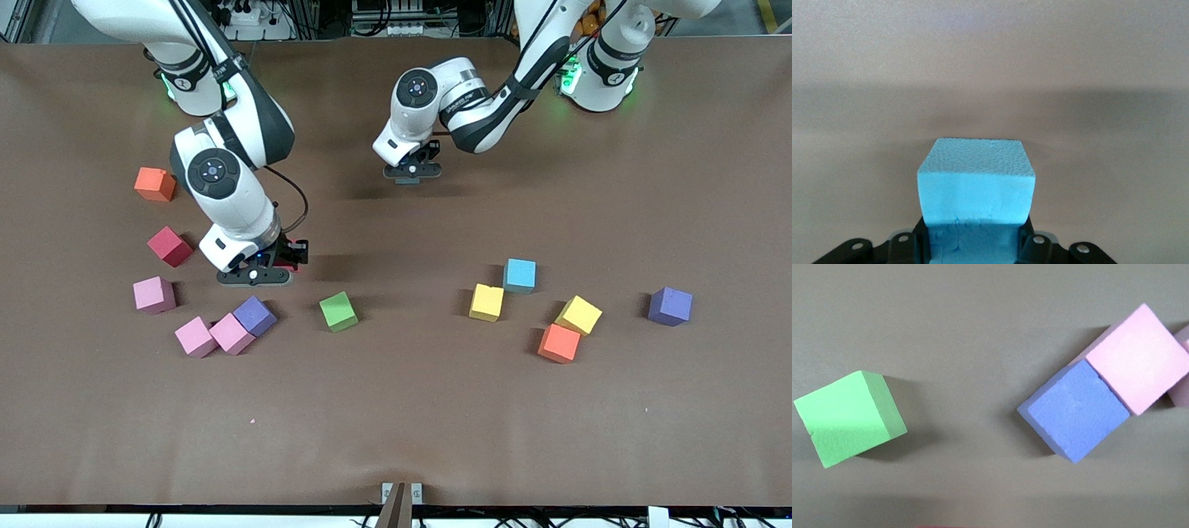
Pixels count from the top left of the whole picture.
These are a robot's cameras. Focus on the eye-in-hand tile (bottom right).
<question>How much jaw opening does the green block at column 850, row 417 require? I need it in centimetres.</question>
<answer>7.5</answer>
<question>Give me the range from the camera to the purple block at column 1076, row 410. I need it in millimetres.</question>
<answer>235</answer>
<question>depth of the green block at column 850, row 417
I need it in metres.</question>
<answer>0.233</answer>
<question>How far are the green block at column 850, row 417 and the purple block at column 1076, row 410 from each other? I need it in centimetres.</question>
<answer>17.3</answer>
